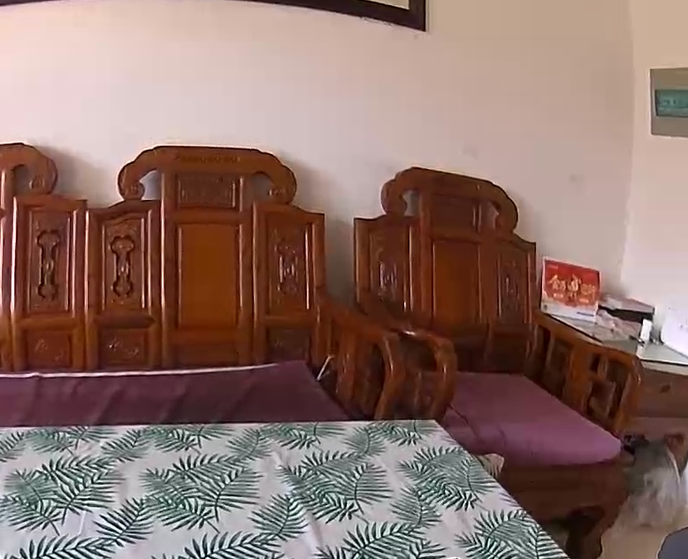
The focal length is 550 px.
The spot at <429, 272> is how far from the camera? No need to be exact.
1.8 m

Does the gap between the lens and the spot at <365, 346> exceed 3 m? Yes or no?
No

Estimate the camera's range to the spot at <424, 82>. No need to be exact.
1.8 m

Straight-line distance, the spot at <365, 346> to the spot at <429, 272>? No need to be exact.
0.6 m

